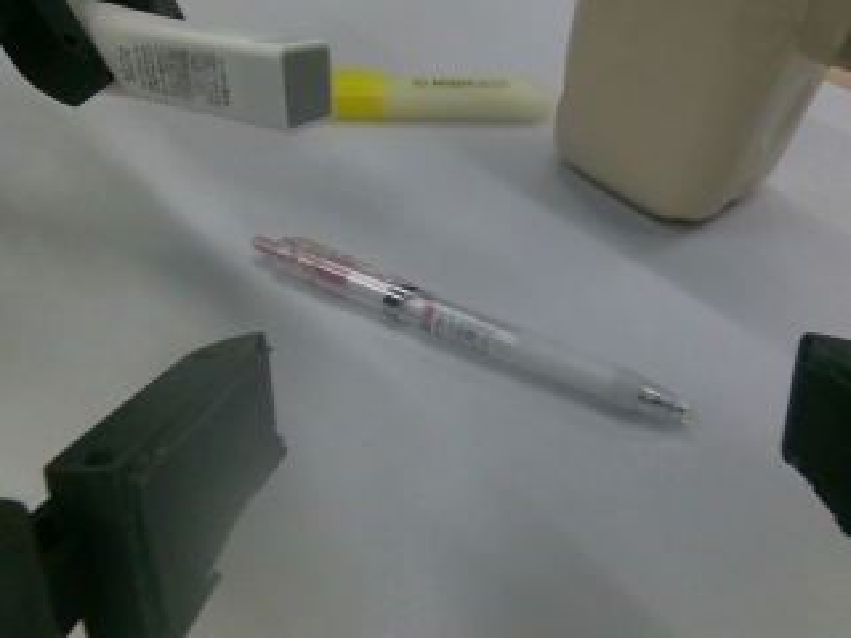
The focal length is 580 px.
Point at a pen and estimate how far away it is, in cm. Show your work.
Position in the image: (307, 259)
Opposite edges: (254, 239), (679, 414)
Apparent size = sqrt((679 - 254)^2 + (414 - 239)^2) = 460 px
Physical size ≈ 14.5 cm
Depth = focal length * physical size / apparent size = 580 * 14.5 / 460 = 18.3 cm
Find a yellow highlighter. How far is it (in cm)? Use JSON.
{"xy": [373, 97], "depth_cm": 26.4}
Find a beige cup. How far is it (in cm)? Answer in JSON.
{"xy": [692, 73], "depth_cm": 18.9}
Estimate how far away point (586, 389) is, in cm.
16.7
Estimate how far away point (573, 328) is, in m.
0.19
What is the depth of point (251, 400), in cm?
8.3
